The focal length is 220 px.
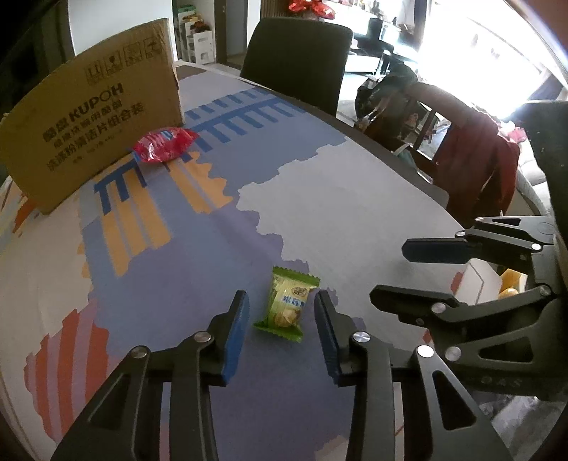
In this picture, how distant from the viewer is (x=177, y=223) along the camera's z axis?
0.533ft

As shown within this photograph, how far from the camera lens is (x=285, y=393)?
0.355ft

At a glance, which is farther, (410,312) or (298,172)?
(298,172)

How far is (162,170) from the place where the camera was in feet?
0.625

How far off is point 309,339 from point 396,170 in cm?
20.0

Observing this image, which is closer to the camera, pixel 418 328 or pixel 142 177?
pixel 418 328

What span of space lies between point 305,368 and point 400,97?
54.1 cm

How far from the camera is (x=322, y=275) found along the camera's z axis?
0.149 metres

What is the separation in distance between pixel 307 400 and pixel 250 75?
2.859 feet

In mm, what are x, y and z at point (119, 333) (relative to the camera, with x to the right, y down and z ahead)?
(-117, 67, 115)

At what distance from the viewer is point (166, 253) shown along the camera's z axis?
149 mm

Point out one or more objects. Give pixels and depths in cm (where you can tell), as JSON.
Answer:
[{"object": "cardboard box", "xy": [95, 106]}, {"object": "red snack", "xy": [163, 144], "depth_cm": 17.3}, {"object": "green snack", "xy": [287, 307], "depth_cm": 12.0}, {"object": "worktop", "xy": [337, 220], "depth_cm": 17.4}]

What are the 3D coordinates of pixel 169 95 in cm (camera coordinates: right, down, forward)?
(-12.6, -16.5, 18.3)

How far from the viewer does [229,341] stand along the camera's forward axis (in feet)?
0.253

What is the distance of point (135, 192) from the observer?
0.176 m

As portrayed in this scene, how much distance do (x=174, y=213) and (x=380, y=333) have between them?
183mm

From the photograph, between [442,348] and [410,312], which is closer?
[442,348]

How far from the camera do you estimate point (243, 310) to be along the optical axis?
0.102 m
